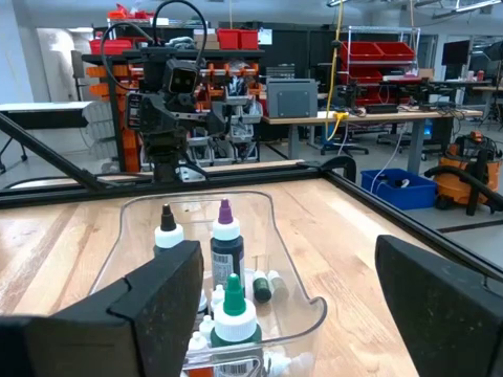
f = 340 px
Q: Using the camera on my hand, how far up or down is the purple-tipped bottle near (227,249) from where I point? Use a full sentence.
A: According to the wrist camera, the purple-tipped bottle near (227,249) sits relative to the claw's center line at 3.5 inches down.
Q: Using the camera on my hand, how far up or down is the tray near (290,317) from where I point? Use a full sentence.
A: According to the wrist camera, the tray near (290,317) sits relative to the claw's center line at 7.7 inches down.
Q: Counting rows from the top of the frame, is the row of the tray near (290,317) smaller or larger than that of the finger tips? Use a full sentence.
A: The row number is larger for the tray near (290,317).
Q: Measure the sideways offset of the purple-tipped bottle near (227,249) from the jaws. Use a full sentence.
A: With respect to the gripper tips, the lateral displacement of the purple-tipped bottle near (227,249) is 1.4 inches to the left.
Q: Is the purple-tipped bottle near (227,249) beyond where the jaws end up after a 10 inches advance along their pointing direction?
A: No.
